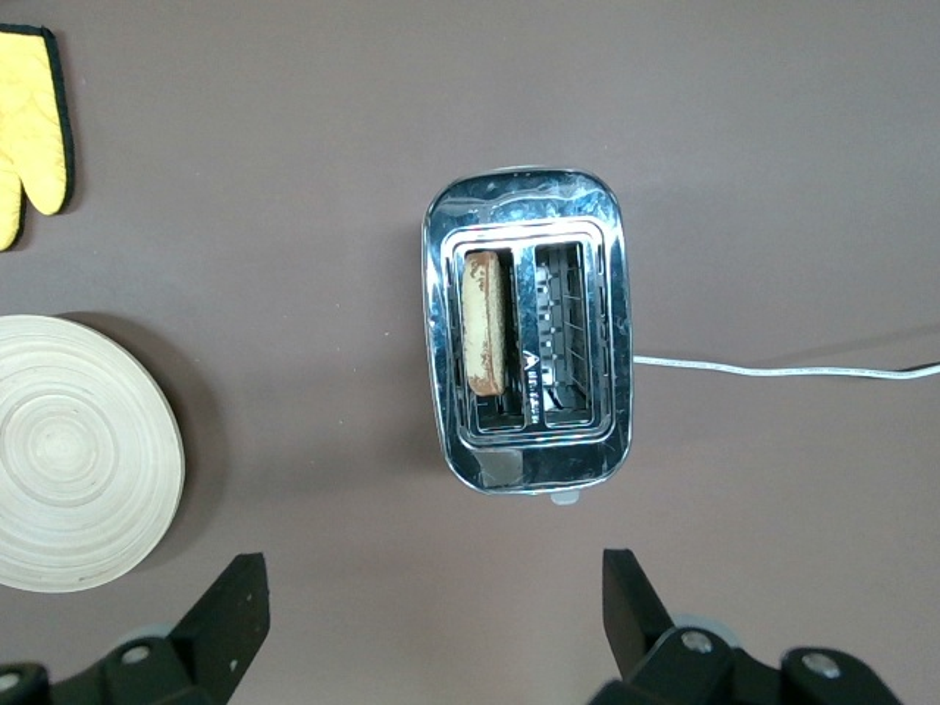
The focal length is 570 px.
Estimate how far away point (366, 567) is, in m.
0.647
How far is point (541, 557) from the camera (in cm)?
64.2
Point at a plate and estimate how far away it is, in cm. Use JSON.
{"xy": [93, 470], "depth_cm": 62.2}
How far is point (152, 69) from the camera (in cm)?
57.6
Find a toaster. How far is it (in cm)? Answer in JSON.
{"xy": [523, 253], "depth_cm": 41.8}
